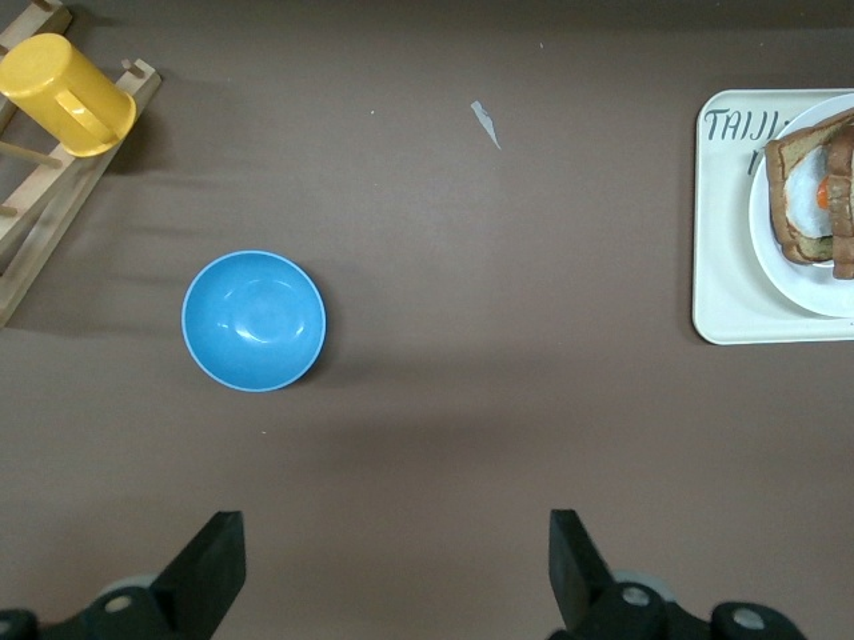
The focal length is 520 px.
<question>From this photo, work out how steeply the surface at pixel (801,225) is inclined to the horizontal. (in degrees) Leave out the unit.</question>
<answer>30</answer>
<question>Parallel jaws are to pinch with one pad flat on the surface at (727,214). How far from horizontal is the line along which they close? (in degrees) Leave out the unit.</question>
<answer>89</answer>
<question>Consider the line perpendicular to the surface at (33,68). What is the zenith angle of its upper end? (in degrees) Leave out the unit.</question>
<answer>22</answer>
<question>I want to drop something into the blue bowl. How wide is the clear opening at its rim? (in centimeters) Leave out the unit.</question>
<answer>12.4</answer>
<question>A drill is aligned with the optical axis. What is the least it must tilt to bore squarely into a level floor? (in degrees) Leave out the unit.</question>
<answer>5</answer>
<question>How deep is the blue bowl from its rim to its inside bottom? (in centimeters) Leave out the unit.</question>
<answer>3.7</answer>
